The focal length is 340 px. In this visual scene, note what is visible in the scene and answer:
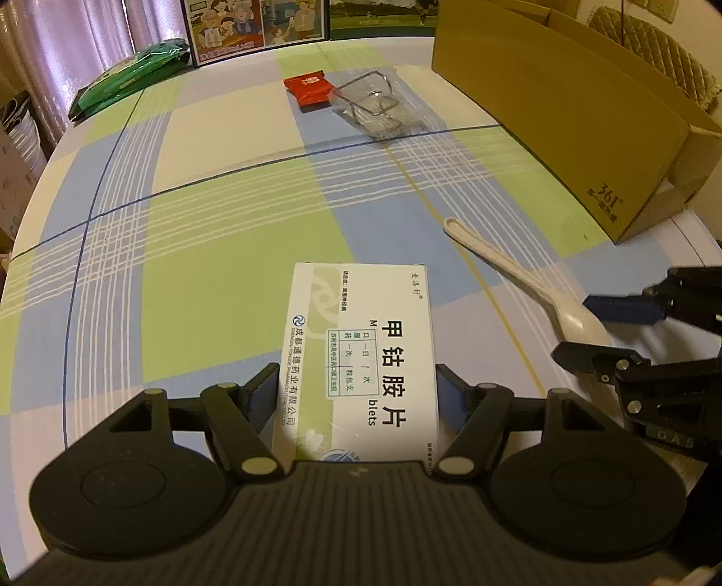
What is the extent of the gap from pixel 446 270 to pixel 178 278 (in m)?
0.177

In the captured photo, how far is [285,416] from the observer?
127mm

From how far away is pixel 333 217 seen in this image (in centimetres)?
23.4

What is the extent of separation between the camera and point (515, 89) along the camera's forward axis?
271 millimetres

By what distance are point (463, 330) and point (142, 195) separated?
28.3cm

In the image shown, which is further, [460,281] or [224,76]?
[224,76]

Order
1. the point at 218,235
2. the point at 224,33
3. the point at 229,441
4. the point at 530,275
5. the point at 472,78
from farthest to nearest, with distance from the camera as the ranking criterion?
1. the point at 224,33
2. the point at 472,78
3. the point at 218,235
4. the point at 530,275
5. the point at 229,441

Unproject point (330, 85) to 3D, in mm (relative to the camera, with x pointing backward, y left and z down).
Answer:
(-310, 29, -215)

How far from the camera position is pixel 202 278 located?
205 millimetres

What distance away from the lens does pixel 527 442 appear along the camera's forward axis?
0.496 feet

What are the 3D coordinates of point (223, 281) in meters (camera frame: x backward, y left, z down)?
(-0.204, 0.086, -0.005)

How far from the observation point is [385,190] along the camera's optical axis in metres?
0.251

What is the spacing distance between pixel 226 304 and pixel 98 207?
0.637 feet

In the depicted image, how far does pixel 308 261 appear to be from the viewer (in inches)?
8.39

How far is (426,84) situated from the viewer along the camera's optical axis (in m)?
0.357

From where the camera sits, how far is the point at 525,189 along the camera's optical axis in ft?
0.847

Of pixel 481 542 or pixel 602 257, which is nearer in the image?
pixel 481 542

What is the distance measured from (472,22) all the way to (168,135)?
359 millimetres

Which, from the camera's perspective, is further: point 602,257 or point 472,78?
point 472,78

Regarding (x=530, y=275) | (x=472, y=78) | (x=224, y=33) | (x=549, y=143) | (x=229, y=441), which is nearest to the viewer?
(x=229, y=441)

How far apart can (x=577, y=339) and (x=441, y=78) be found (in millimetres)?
372

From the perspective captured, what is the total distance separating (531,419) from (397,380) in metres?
0.062

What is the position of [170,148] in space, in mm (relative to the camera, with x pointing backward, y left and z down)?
(-286, 193, -144)
